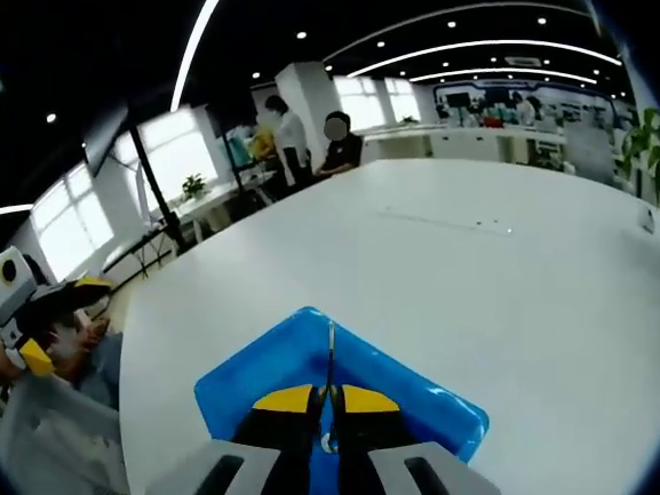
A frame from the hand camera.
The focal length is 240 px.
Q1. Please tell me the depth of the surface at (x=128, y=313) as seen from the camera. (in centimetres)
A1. 41.2cm

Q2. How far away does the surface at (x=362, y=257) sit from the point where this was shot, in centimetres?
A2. 35.2cm

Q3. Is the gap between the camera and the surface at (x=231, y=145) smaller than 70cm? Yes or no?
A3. No

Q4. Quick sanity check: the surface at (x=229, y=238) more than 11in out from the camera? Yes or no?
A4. Yes

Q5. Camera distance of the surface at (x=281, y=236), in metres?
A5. 0.526m

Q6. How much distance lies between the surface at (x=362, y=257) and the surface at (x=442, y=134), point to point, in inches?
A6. 96.1in

